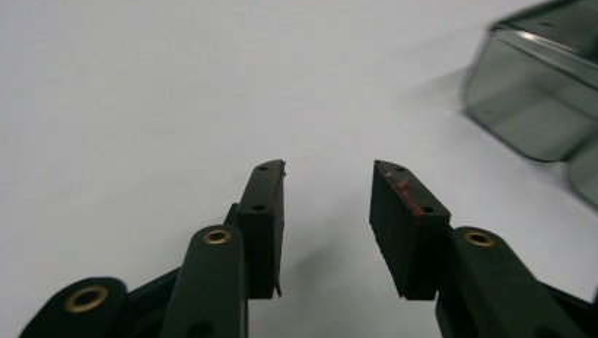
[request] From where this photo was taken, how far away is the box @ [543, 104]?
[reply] ~5.6 inches.
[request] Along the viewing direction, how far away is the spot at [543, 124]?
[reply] ~5.8 inches.
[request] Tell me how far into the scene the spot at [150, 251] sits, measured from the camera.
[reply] ~4.9 inches.
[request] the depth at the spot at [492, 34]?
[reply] ~5.9 inches.
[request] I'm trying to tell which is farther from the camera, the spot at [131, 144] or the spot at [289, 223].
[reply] The spot at [131, 144].
